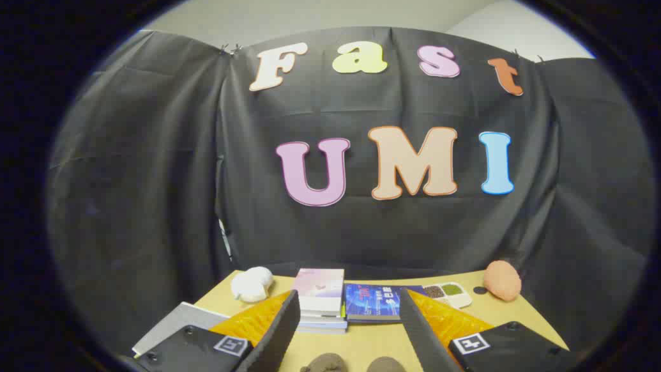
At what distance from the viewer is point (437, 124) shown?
28.74 inches

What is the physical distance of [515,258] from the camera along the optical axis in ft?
2.263

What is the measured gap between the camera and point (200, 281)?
0.784 m

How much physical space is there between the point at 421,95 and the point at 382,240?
713mm

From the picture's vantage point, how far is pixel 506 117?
658 mm

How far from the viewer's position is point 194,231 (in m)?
0.803

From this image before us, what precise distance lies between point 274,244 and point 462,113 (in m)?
1.054

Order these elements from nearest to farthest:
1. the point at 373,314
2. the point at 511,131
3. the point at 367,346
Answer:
the point at 367,346
the point at 373,314
the point at 511,131

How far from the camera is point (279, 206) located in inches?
34.47

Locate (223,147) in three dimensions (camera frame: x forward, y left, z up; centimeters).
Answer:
(89.4, 51.1, 21.9)

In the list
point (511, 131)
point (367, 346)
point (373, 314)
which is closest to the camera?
point (367, 346)

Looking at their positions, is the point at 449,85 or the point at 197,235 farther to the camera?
the point at 197,235

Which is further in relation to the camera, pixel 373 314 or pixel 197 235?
pixel 197 235

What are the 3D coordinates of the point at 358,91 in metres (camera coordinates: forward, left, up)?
(0.774, -0.100, 0.449)

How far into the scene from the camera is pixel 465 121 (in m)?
0.705

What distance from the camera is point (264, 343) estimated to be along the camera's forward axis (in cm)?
6.6

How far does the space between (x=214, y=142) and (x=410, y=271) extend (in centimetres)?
114.2

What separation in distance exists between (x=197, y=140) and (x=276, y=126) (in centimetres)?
38.7

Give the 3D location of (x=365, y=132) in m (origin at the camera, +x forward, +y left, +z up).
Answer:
(0.785, -0.130, 0.240)

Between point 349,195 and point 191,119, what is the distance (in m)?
0.824

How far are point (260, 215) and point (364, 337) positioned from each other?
0.701 m

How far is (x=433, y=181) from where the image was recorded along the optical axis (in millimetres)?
755

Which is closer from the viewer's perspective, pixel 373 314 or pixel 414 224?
pixel 373 314
